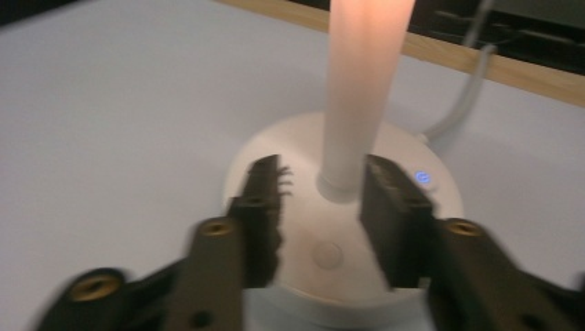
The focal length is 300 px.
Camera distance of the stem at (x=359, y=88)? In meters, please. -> 0.097
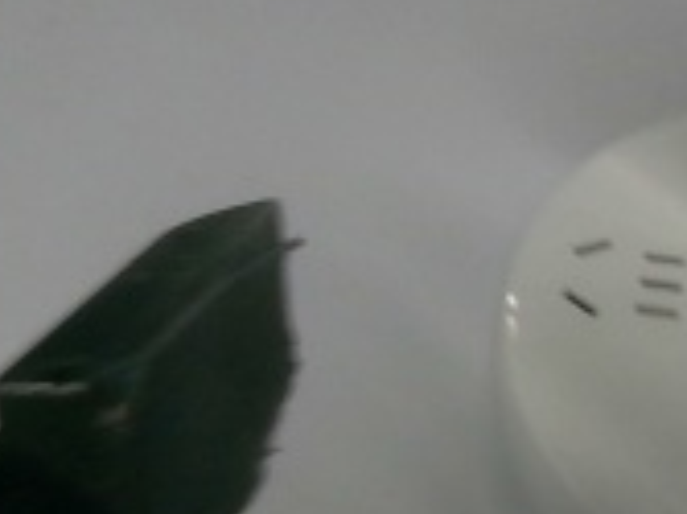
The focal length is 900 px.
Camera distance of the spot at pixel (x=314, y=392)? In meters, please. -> 0.199
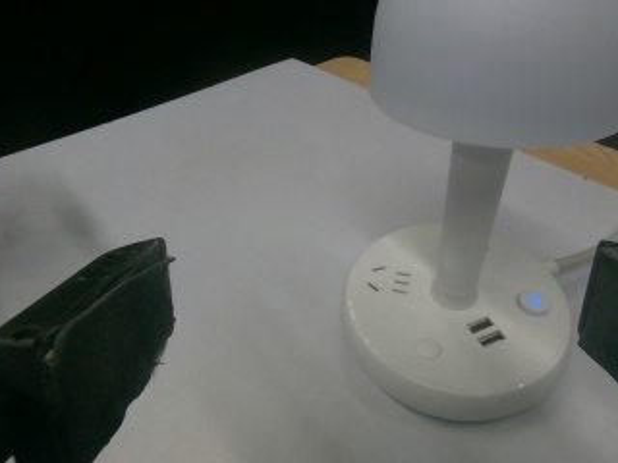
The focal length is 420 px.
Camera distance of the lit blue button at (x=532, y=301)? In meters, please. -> 0.205
